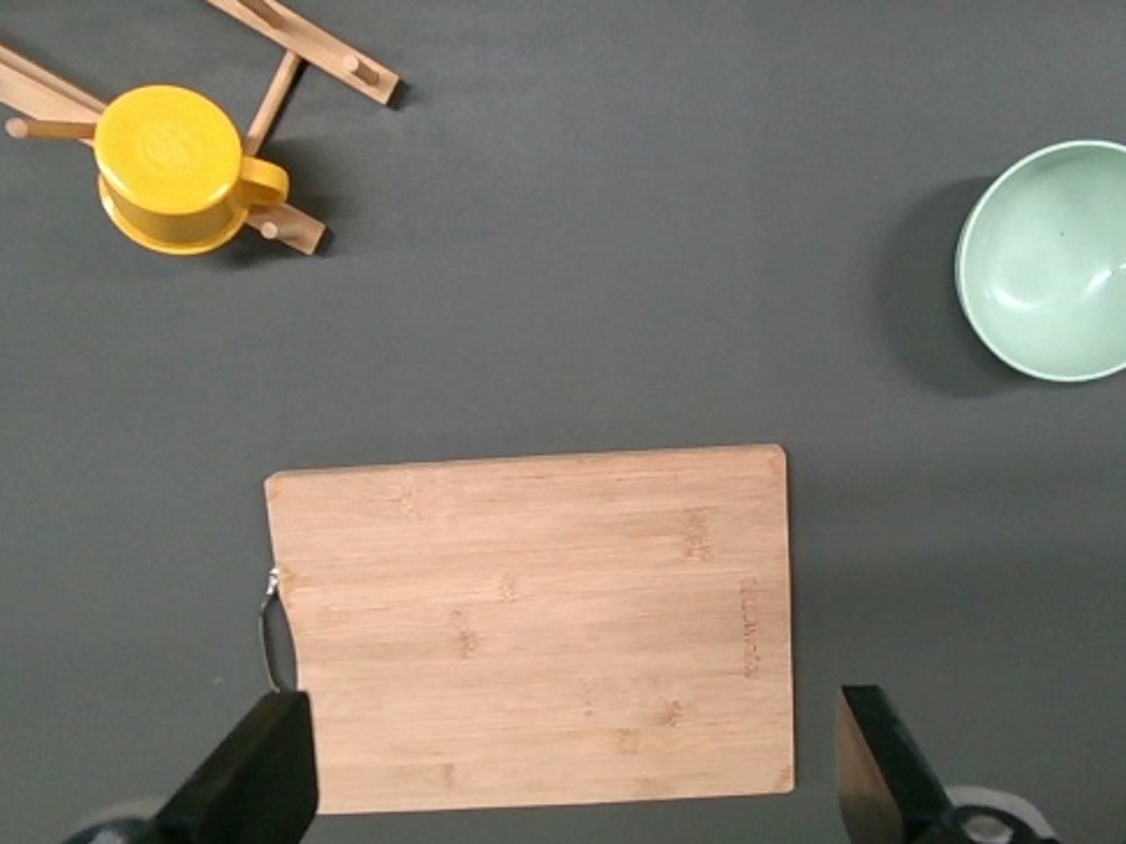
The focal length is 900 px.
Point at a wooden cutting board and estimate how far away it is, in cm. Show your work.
Position in the image: (549, 630)
Endpoints: (294, 642), (789, 619)
Size in pixels = √((789 − 294)² + (642 − 619)²) = 496 px
Physical size ≈ 32.6 cm
Depth = focal length × physical size ÷ size in pixels = 900 × 32.6 ÷ 496 = 59.2 cm
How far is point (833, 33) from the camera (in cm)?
53.3
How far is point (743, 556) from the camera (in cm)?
57.5
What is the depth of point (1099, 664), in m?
0.599
